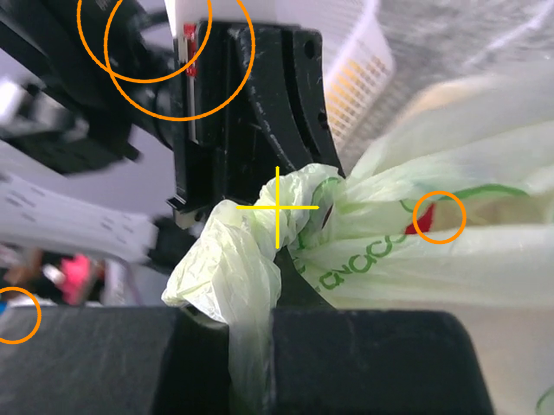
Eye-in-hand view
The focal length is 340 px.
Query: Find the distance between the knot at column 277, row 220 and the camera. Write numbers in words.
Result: eleven centimetres
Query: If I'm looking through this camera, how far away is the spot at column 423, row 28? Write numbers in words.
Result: forty-one centimetres
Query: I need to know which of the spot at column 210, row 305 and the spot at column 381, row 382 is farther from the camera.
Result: the spot at column 210, row 305
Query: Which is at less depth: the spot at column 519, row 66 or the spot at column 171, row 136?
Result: the spot at column 171, row 136
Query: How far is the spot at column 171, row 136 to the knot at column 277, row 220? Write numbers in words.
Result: ten centimetres
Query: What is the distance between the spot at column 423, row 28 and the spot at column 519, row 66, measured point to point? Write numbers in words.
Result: fourteen centimetres
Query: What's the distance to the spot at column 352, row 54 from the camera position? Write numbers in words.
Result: thirty-six centimetres
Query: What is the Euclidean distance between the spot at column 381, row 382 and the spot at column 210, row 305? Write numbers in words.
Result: five centimetres
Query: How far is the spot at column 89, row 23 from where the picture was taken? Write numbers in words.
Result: sixteen centimetres
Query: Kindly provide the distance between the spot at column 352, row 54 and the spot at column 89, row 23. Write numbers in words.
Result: twenty-seven centimetres
